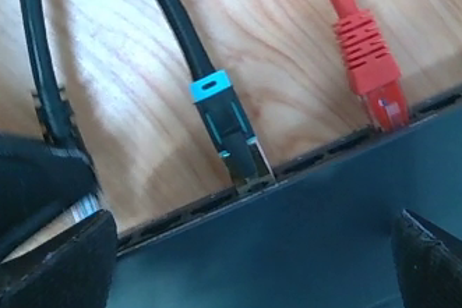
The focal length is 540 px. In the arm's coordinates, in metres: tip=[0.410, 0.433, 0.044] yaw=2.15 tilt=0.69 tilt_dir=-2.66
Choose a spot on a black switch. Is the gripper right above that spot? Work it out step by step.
Black switch: at (376, 278)
Spot straight below the gripper: (253, 221)
Gap right in the image ≈ 0.035 m
Gap up in the image ≈ -0.017 m
Image right, in the arm's axes = (cos(yaw), sin(yaw)) = (cos(2.15), sin(2.15)) = (-0.547, 0.837)
Image up, in the arm's axes = (-sin(yaw), cos(yaw)) = (-0.837, -0.547)
Move = gap right × image right + gap up × image up = 0.035 × (-0.547, 0.837) + (-0.017) × (-0.837, -0.547) = (-0.005, 0.039) m
Goal = tip + move = (0.410, 0.433) + (-0.005, 0.039) = (0.405, 0.472) m
Distance to move = √((-0.005)² + 0.039²) = 0.039 m
Lined up (within 0.02 m)? 0.039 ≥ 0.02, so no
